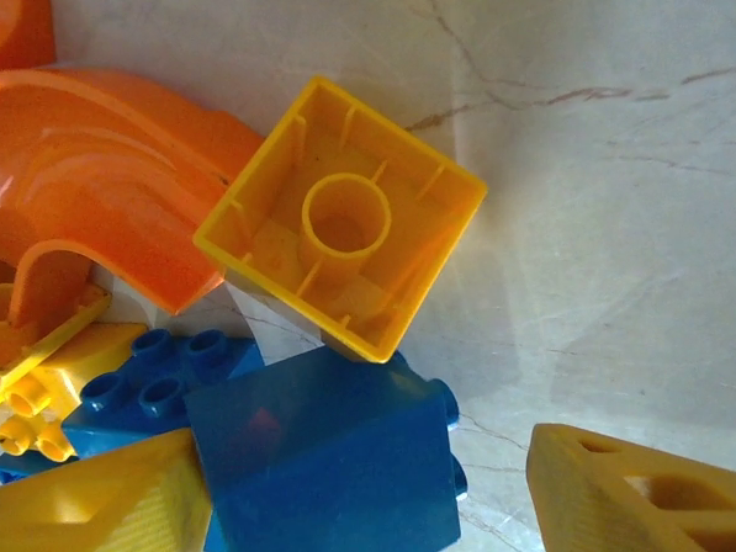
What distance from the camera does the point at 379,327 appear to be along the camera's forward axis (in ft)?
0.230

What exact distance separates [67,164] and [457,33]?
73 millimetres

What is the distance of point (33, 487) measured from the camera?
0.068 metres

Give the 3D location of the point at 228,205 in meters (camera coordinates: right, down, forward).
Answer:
(-0.019, -0.010, 0.066)

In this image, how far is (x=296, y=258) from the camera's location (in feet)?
0.256

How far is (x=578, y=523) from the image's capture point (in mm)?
74

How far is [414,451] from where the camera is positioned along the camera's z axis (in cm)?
8.2

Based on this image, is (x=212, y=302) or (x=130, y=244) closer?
(x=130, y=244)

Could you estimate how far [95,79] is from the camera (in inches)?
3.07

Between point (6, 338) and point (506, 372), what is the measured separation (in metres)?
0.106

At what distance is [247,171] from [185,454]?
1.87 inches

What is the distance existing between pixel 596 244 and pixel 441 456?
4.5cm

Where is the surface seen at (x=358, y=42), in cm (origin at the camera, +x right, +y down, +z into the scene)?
(-0.2, -3.7, 7.6)

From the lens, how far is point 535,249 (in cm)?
8.6

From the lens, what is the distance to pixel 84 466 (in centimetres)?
7.4

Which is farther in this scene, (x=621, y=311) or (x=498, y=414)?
(x=498, y=414)

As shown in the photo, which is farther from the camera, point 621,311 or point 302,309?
point 621,311

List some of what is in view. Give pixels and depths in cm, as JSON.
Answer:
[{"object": "orange arch", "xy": [110, 170], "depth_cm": 8.7}, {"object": "blue brick", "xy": [326, 466], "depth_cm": 7.7}, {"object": "upturned yellow brick", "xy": [344, 238], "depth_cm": 8.3}]
